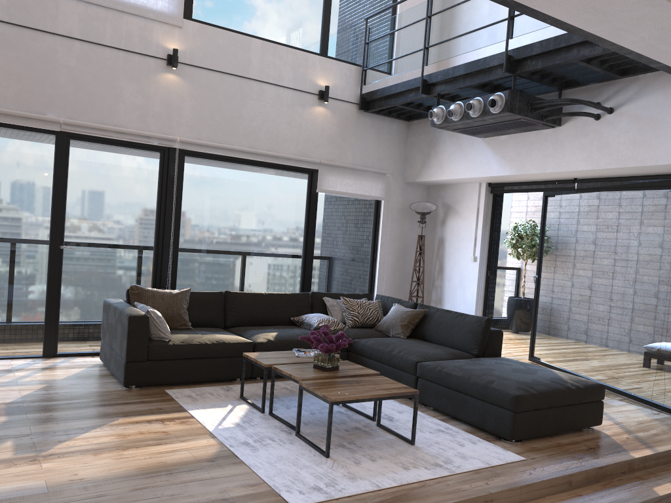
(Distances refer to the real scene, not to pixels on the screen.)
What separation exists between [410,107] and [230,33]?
2.08m

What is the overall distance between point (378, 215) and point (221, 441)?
418cm

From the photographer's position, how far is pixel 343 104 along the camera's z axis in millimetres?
6700

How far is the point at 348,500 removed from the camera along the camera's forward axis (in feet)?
9.35

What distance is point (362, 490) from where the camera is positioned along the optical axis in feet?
9.68

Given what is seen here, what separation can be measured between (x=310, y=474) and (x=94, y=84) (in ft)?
13.3

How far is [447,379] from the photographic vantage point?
14.3 ft

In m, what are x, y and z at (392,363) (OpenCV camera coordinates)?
(0.49, 0.87, 4.92)

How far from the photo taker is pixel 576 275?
20.8 ft

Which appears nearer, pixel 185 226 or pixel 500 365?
pixel 500 365

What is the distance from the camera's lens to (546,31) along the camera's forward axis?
6.02m

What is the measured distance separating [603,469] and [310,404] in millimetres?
2030

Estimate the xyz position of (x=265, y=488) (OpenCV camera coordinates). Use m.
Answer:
(-0.35, 1.14, 2.91)

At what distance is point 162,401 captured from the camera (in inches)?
166

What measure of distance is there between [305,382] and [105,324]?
7.61 feet

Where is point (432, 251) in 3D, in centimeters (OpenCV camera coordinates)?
(123, -11, 733)

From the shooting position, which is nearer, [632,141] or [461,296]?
[632,141]

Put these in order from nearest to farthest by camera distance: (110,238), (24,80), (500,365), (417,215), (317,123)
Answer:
(500,365)
(24,80)
(110,238)
(317,123)
(417,215)

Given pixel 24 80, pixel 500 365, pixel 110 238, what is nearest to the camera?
pixel 500 365

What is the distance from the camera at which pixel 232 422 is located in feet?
12.7

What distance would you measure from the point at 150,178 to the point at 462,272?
144 inches

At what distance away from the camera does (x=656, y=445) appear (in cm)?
409

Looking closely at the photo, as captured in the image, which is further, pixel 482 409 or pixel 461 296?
pixel 461 296
